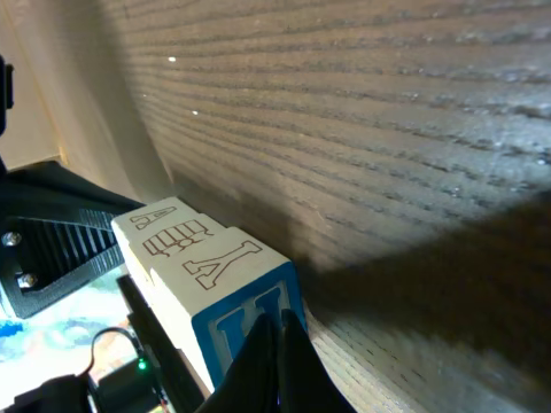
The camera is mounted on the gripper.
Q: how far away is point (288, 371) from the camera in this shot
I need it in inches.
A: It's about 2.5 in away.
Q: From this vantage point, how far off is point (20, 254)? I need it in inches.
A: 6.5 in from the camera.
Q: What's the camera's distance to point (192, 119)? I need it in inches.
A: Looks like 4.6 in.
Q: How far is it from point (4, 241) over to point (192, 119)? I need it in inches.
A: Looks like 4.4 in.
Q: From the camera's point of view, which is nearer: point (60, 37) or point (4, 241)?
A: The closer one is point (4, 241).
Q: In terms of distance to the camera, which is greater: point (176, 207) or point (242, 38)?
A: That's point (176, 207).
